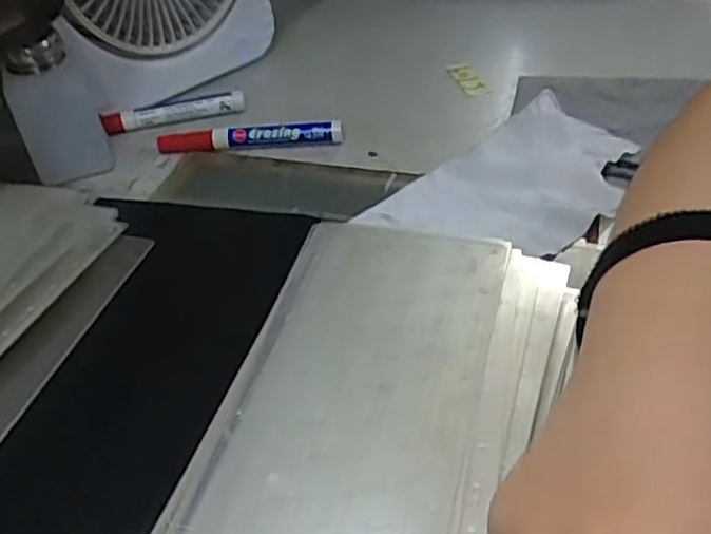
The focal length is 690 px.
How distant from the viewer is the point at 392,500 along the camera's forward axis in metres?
0.269

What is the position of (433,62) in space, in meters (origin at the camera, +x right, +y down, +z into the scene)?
(0.095, -0.251, 0.845)

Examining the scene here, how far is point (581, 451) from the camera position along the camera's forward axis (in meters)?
0.180

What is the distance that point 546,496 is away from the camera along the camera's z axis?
0.580 ft

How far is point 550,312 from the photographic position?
1.099 ft

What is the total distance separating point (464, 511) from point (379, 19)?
0.642m

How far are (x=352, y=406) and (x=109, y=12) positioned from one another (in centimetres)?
40.7

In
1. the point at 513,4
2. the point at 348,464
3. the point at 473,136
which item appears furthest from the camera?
the point at 513,4

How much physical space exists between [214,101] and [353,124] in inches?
4.59

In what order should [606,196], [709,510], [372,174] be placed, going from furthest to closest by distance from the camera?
[372,174], [606,196], [709,510]

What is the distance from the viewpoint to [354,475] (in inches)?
10.98

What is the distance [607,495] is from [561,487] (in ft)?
0.046

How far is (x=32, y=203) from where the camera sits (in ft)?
1.394

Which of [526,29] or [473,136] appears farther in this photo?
[526,29]

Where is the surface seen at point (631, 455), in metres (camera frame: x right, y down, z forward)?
(0.068, 0.047, 0.170)

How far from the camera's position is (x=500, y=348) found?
1.051 ft

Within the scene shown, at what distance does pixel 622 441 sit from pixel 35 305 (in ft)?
1.038

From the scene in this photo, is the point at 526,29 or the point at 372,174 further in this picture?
the point at 526,29

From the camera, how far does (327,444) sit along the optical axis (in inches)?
11.44

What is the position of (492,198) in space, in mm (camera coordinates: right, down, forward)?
(89, -45, 450)

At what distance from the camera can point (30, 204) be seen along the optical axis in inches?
16.61

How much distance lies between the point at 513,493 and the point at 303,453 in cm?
11.9

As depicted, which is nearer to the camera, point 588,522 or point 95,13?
point 588,522
